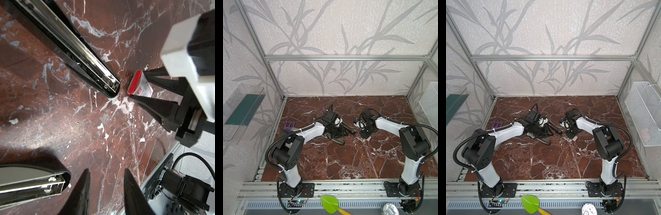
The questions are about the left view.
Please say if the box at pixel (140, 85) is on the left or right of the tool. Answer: The box at pixel (140, 85) lies to the gripper's right.
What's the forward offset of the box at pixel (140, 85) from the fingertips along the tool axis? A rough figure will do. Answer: Counting only the direction the gripper points, the box at pixel (140, 85) is ahead of the jaw tips by 0.13 meters.
